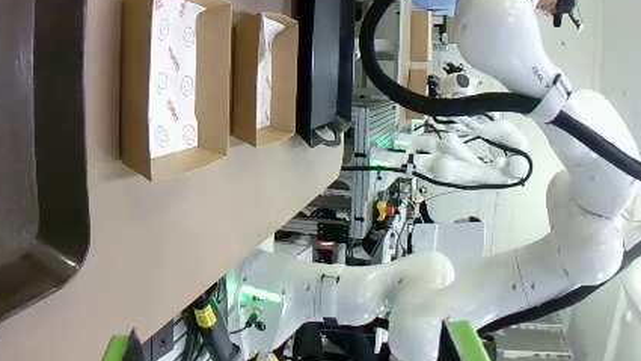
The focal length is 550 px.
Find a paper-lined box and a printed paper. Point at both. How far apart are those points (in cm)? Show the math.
Paper-lined box: pixel (252, 80), depth ≈ 57.2 cm
Printed paper: pixel (172, 124), depth ≈ 45.6 cm
Offset in the image plane ≈ 7.8 cm
Depth offset = 57.2 - 45.6 = 11.6 cm
Distance = sqrt(offset in the image plane^2 + depth offset^2) = sqrt(7.8^2 + 11.6^2) = 14.0 cm
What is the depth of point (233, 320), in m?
0.939
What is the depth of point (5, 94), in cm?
27.2
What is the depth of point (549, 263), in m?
0.723
